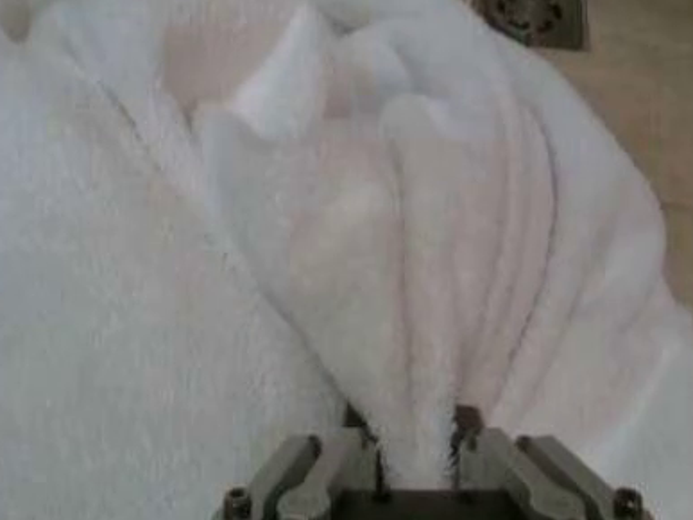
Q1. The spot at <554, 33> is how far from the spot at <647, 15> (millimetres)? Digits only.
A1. 85

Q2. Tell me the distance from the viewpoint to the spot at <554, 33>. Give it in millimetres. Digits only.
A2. 473

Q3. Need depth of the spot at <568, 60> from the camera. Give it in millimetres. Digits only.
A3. 456

